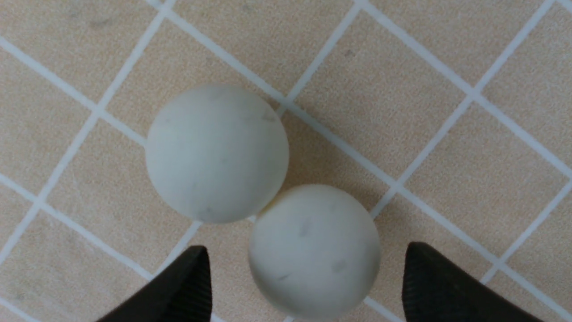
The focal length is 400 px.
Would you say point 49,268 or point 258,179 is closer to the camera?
point 258,179

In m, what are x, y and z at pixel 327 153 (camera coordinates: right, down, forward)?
(0.011, -0.005, 0.138)

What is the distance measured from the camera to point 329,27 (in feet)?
0.425

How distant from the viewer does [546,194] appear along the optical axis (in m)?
0.142

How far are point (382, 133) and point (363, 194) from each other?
2.2cm

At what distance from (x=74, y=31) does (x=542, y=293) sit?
0.606ft

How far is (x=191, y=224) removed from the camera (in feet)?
0.467

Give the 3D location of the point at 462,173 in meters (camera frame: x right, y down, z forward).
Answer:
(0.058, 0.002, 0.140)

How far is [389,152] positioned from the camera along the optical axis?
0.138 m

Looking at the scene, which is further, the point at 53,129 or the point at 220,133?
the point at 53,129

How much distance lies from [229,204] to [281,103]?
4.3 centimetres

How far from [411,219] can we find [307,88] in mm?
58

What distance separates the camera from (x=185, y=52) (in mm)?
130

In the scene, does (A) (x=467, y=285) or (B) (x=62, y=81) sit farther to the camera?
(B) (x=62, y=81)

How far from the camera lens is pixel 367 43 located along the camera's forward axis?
131 mm

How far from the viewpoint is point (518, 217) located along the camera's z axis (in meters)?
0.144

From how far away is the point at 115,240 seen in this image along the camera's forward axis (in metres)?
0.143

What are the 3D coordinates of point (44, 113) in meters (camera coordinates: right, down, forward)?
(-0.082, -0.018, 0.134)

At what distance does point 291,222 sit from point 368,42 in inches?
2.53

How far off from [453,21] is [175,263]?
0.111m

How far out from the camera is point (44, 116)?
0.134 metres
